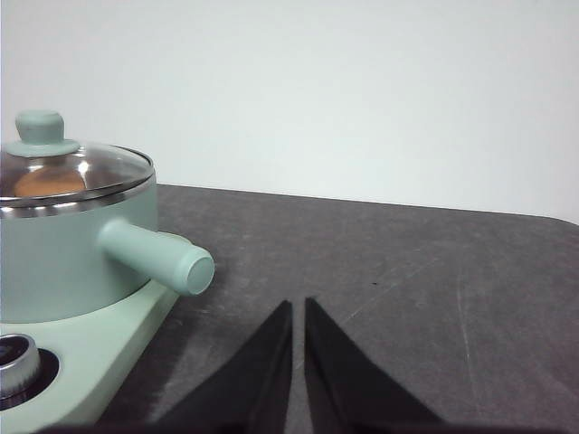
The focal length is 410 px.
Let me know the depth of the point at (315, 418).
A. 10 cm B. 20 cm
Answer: A. 10 cm
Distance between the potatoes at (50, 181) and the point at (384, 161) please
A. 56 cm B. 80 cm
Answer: A. 56 cm
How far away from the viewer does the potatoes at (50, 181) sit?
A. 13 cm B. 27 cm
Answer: B. 27 cm
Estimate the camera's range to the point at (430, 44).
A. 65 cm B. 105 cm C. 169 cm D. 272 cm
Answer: A. 65 cm
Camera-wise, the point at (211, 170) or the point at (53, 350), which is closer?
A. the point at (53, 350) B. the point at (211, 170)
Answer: A. the point at (53, 350)
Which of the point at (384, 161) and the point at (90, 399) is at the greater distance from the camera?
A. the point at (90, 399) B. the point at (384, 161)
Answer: B. the point at (384, 161)
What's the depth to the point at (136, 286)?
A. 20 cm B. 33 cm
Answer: B. 33 cm
